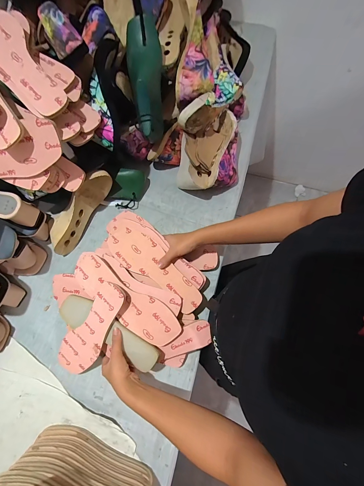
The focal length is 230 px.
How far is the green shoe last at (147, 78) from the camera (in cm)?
50.2
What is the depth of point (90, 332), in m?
0.469
